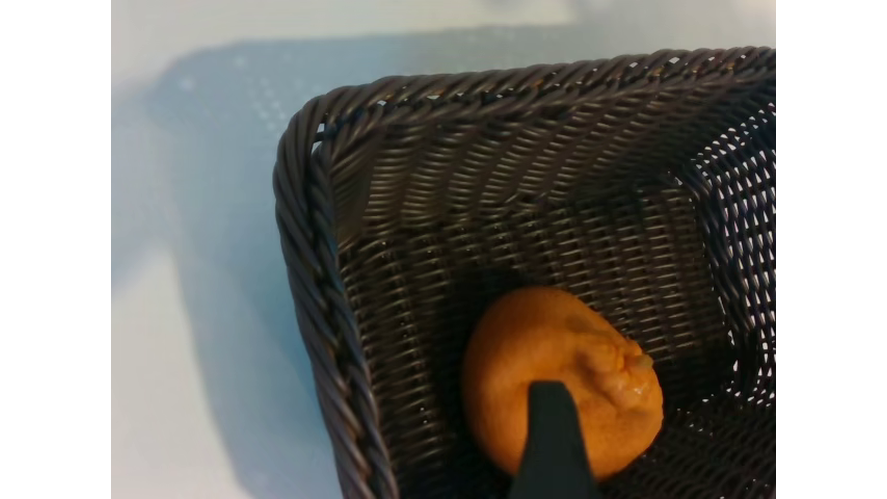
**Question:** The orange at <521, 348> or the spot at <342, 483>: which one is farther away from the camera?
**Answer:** It would be the orange at <521, 348>.

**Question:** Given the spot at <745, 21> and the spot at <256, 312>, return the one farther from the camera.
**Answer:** The spot at <745, 21> is the more distant one.

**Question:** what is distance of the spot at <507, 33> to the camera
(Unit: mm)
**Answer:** Looks like 166 mm.

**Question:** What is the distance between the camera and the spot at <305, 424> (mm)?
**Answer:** The spot at <305, 424> sits about 126 mm away.

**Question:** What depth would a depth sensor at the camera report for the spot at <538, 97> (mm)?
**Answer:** Estimated at 113 mm.

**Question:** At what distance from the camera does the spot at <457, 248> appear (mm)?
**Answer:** I'd say 138 mm.

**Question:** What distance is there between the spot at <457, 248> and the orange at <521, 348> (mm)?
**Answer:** 32 mm

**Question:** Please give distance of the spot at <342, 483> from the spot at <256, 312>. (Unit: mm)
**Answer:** About 48 mm apart.

